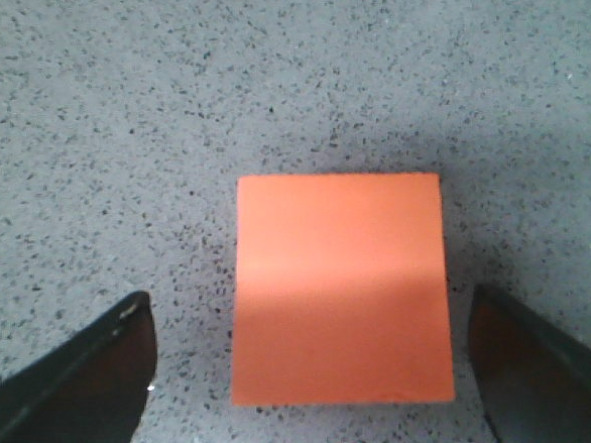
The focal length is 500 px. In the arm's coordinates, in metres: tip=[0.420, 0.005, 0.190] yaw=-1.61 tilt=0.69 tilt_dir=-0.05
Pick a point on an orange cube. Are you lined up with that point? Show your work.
Orange cube: at (341, 286)
Going straight down, the gripper lands at: (322, 330)
Error right in the picture ≈ 0.006 m
Error up in the picture ≈ 0.012 m
Picture right, in the arm's axes = (cos(yaw), sin(yaw)) = (cos(-1.61), sin(-1.61)) = (-0.039, -0.999)
Picture up, in the arm's axes = (-sin(yaw), cos(yaw)) = (0.999, -0.039)
Move = error right × picture right + error up × picture up = 0.006 × (-0.039, -0.999) + 0.012 × (0.999, -0.039) = (0.012, -0.006) m
Goal = tip + move = (0.420, 0.005) + (0.012, -0.006) = (0.432, -0.001) m
Distance to move = √(0.012² + (-0.006)²) = 0.013 m
Lined up (within 0.02 m)? 0.013 < 0.02, so yes
